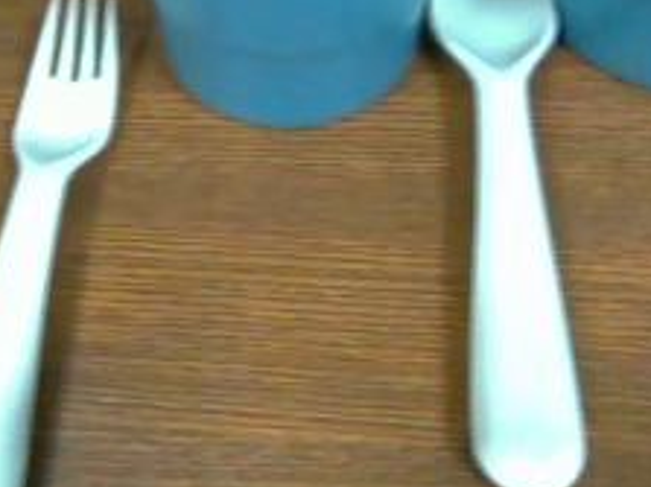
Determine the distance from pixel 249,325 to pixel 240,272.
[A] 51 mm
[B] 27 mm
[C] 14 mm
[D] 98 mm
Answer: C
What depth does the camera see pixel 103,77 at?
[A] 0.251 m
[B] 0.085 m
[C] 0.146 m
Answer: A
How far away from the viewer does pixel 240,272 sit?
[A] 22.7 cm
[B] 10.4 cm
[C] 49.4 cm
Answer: A
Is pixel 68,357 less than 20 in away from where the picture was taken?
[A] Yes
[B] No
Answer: A
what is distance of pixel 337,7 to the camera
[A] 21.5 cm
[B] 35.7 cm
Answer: A
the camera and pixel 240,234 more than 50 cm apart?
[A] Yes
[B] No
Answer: B
